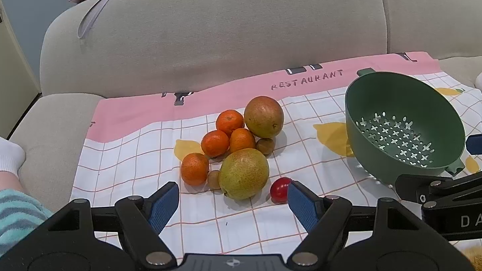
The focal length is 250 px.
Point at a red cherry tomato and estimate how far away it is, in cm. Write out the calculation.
Location: (278, 189)
Opposite edges: (276, 203), (283, 177)
Apparent span = sqrt((283 - 276)^2 + (203 - 177)^2) = 27 px
True span ≈ 3.4 cm
Distance from the camera = focal length * true span / apparent span = 250 * 3.4 / 27 = 31.5 cm
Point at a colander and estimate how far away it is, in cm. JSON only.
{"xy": [402, 127], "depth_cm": 35.9}
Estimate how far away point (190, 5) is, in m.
0.509
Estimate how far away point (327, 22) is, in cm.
52.4
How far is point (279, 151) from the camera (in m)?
0.375
